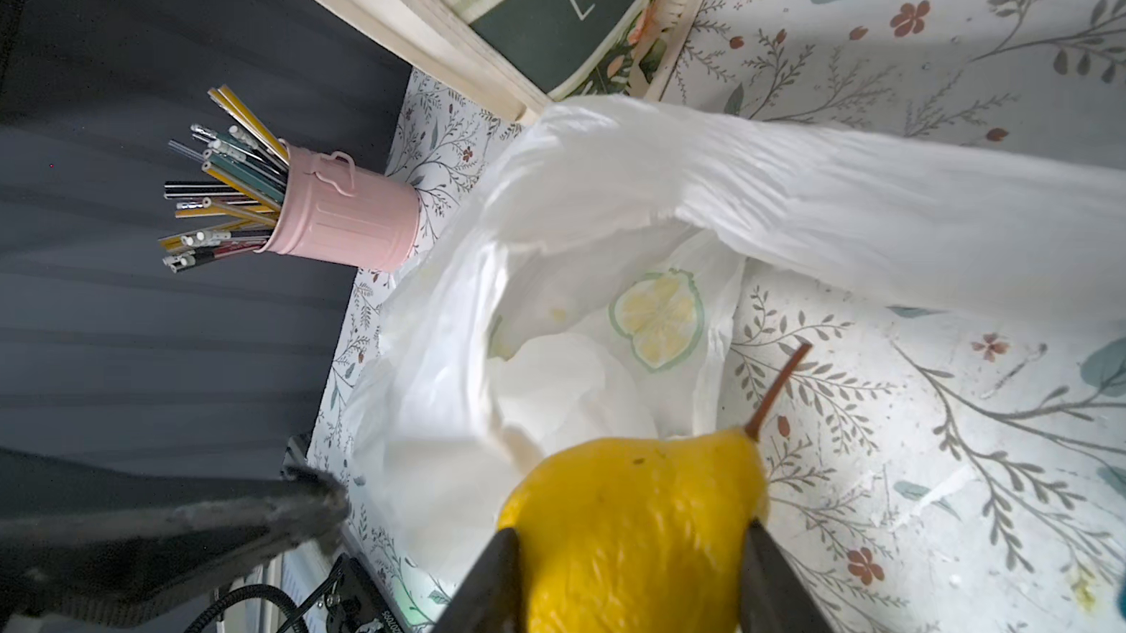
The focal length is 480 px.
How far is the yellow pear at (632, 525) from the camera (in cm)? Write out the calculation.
True size ≈ 4.2 cm
Opposite edges: (511, 495), (741, 552)
Apparent size = √((741 − 511)² + (552 − 495)²) = 237 px
Distance = focal length × true size / apparent size = 480 × 4.2 / 237 = 8.5 cm
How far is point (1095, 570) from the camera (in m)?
0.17
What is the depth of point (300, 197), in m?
0.40
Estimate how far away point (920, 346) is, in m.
0.21
